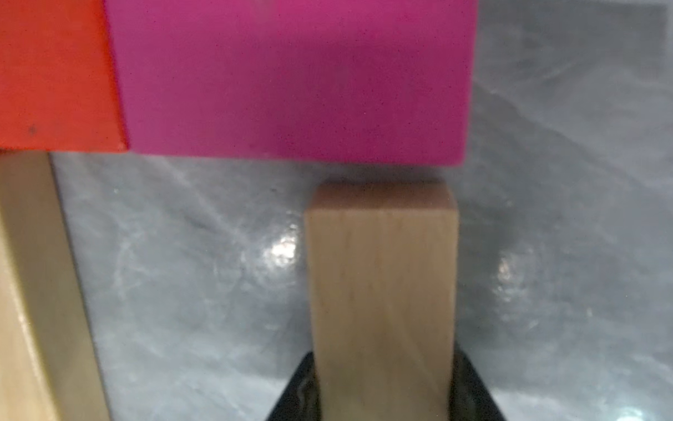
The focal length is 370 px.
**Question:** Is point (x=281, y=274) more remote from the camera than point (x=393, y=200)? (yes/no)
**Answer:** Yes.

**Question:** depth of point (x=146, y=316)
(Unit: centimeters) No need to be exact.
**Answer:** 10 cm.

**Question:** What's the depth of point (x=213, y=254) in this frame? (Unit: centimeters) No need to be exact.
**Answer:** 9 cm.

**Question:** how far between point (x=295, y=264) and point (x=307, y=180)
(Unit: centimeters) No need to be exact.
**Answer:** 2 cm.

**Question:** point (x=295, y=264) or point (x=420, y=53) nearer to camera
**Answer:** Point (x=420, y=53).

